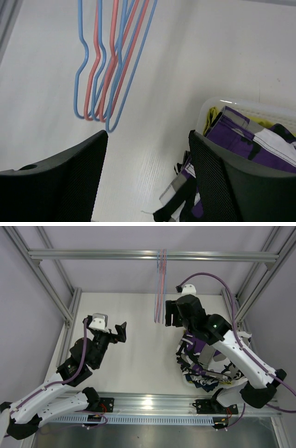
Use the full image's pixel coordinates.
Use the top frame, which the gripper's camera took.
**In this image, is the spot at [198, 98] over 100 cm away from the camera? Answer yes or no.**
No

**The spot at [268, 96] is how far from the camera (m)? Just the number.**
0.466

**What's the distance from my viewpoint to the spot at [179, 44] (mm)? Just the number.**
527

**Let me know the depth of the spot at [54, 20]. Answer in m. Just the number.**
0.601

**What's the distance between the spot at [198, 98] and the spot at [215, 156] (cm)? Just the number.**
41.1

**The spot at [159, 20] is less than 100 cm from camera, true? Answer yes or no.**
Yes

